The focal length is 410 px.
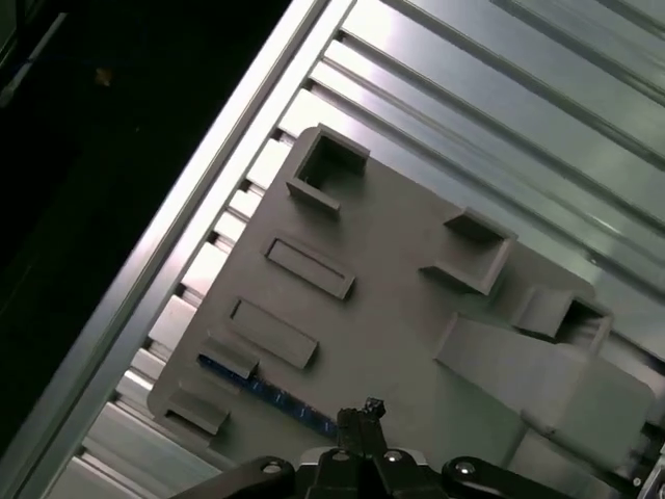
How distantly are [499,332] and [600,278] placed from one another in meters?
0.131

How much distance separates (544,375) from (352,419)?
0.229ft

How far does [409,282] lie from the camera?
25.8 cm

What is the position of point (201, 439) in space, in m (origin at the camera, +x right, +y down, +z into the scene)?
(-0.073, 0.103, 0.230)

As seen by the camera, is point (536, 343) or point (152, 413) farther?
point (152, 413)

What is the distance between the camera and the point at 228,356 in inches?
9.40

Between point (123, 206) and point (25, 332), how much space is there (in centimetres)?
39.7

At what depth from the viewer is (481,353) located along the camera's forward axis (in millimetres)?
192

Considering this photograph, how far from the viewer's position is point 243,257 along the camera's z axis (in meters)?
0.258

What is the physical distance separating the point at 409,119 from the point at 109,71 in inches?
43.24

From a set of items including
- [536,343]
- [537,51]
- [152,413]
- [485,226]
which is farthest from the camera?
[537,51]

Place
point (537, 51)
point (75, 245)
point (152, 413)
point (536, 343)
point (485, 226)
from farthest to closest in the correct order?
point (75, 245)
point (537, 51)
point (152, 413)
point (485, 226)
point (536, 343)

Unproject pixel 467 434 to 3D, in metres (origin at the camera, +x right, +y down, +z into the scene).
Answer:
(0.085, 0.112, 0.257)

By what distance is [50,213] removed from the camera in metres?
1.043

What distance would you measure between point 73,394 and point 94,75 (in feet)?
3.565

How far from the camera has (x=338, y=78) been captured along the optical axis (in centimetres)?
27.2

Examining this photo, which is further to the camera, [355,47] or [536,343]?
[355,47]

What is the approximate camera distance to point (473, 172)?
0.270 m

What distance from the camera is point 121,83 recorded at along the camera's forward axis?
1.068 metres

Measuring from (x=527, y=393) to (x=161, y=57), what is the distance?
3.960ft

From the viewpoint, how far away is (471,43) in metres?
0.274

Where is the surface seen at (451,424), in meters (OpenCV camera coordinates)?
(0.075, 0.106, 0.256)

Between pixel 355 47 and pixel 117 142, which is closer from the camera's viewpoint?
pixel 355 47
